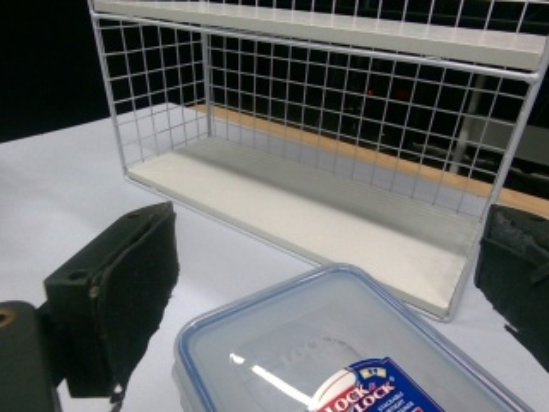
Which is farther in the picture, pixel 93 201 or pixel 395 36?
pixel 93 201

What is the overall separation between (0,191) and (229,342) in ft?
1.29

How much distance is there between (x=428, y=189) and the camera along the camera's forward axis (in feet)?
1.52

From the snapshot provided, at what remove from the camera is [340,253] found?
0.34m

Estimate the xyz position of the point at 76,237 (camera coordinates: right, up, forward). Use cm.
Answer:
(-19.2, -3.1, 36.8)

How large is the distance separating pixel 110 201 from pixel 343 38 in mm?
312

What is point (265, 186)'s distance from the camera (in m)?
0.44

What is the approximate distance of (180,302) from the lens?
0.30 m

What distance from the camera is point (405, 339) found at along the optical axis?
0.617 feet

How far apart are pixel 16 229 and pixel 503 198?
1.838 feet

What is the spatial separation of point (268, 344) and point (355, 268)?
3.17 inches

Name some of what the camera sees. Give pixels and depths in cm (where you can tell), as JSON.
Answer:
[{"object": "box", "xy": [330, 361], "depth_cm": 17.4}, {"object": "rack", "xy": [330, 145]}]

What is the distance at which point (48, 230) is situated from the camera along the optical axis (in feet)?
1.23

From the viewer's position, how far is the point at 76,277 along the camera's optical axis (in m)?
0.07

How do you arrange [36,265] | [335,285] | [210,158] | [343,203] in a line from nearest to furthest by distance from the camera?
[335,285] → [36,265] → [343,203] → [210,158]

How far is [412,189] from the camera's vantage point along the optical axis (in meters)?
0.45

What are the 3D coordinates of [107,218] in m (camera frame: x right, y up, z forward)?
(-0.175, -0.014, 0.397)

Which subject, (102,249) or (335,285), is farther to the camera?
(335,285)
